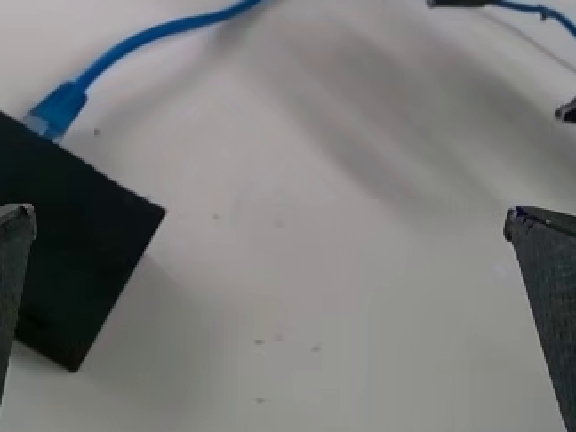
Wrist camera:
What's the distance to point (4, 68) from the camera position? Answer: 20.6 cm.
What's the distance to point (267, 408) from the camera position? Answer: 18.2 cm.
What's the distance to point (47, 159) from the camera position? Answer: 17.3 cm.
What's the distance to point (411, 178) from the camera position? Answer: 28.2 cm.
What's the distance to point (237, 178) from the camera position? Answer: 23.0 cm.
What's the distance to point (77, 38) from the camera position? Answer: 23.1 cm.
